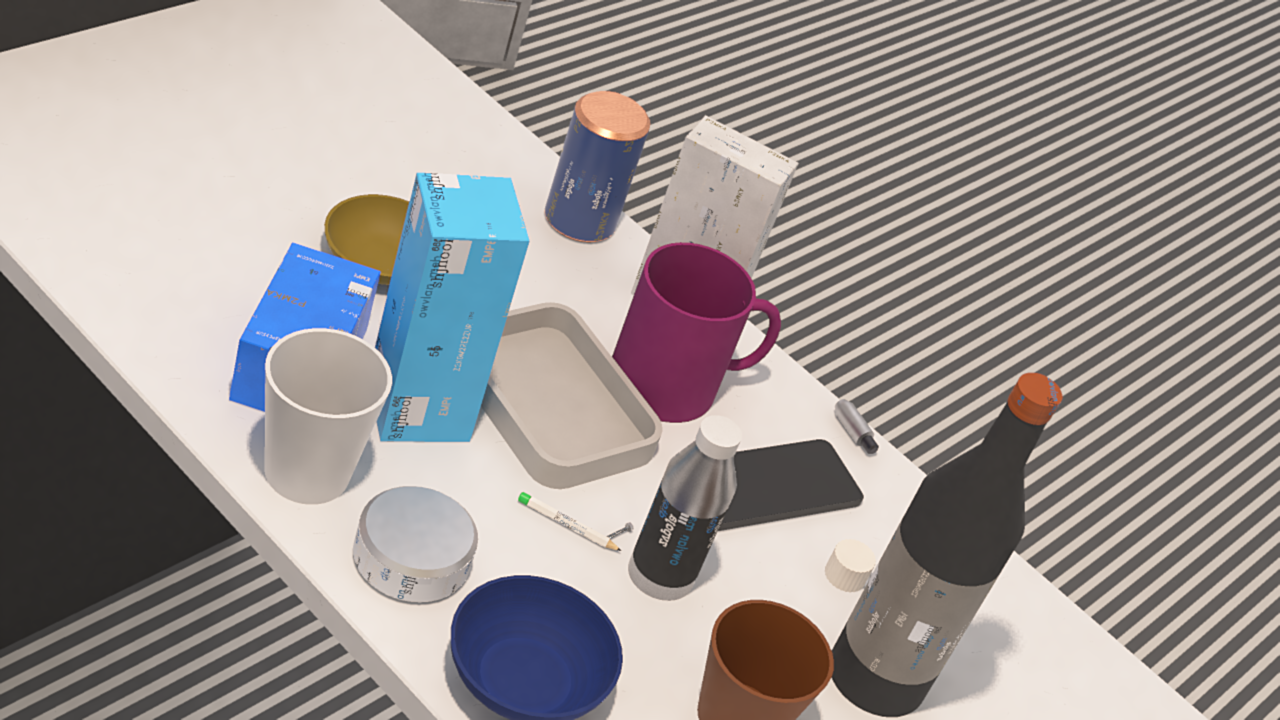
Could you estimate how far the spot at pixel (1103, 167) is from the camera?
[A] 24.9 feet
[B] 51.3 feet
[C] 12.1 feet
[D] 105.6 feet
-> [C] 12.1 feet
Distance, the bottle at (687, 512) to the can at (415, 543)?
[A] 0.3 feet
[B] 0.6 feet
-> [B] 0.6 feet
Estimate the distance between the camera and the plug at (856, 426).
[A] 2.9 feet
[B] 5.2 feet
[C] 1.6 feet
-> [B] 5.2 feet
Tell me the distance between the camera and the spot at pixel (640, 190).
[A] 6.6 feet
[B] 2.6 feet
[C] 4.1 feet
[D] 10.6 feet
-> [D] 10.6 feet
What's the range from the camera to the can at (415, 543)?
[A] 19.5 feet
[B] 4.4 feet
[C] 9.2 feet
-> [B] 4.4 feet
